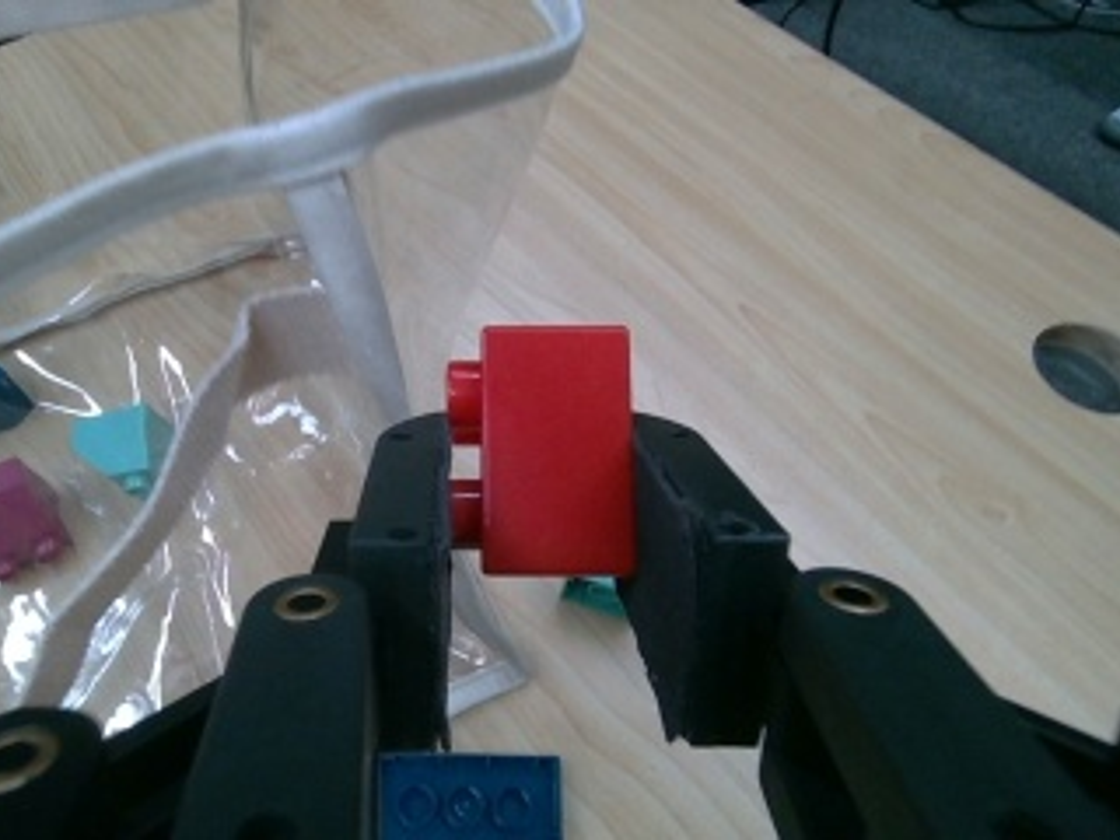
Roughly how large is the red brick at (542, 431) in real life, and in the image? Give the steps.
True span ~ 3.2 cm
Opposite edges: (542, 327), (542, 575)
Apparent span = 575 - 327 = 248 px
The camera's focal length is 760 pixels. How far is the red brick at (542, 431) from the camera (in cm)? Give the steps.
Distance = focal length * true span / apparent span = 760 * 3.2 / 248 = 9.8 cm
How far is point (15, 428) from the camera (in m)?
0.335
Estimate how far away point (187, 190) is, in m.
0.131
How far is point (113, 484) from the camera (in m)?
0.321
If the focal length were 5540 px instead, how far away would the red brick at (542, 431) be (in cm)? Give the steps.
Distance = focal length * true span / apparent span = 5540 * 3.2 / 248 = 71.5 cm
